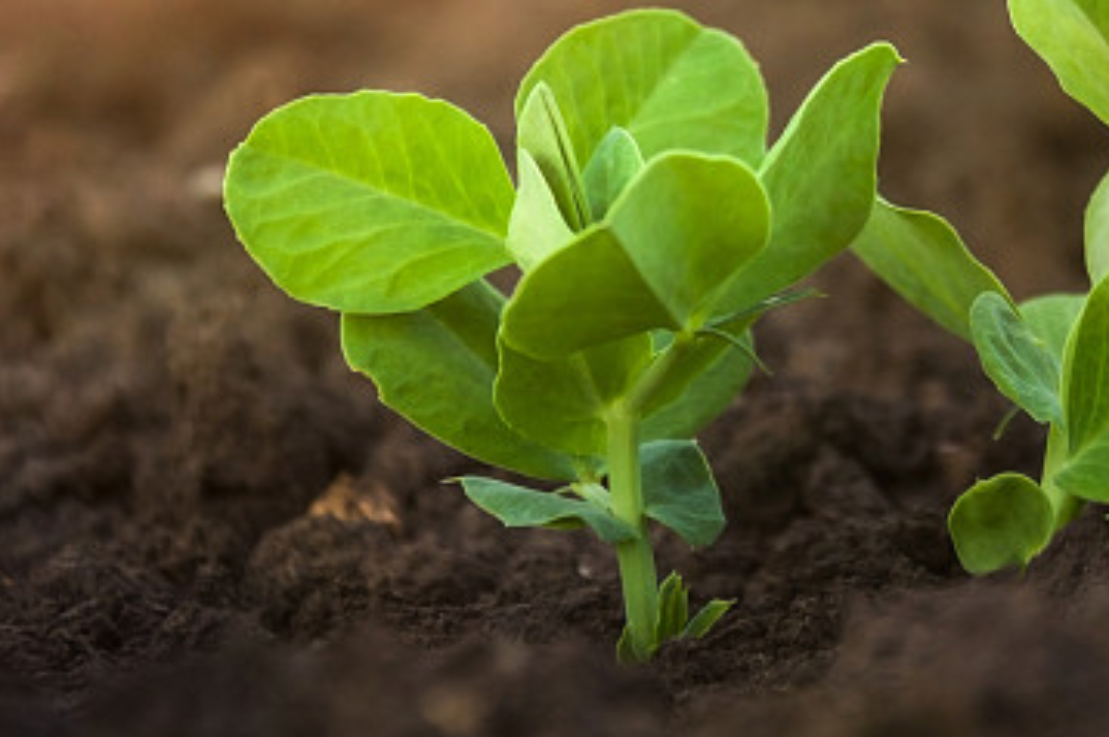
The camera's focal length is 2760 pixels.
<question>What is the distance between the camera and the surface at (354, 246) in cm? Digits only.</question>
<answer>22.8</answer>
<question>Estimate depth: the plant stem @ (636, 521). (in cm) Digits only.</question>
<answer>23.0</answer>
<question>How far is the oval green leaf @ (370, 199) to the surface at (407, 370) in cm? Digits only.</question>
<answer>1.5</answer>
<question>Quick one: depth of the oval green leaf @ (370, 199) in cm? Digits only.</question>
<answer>22.9</answer>
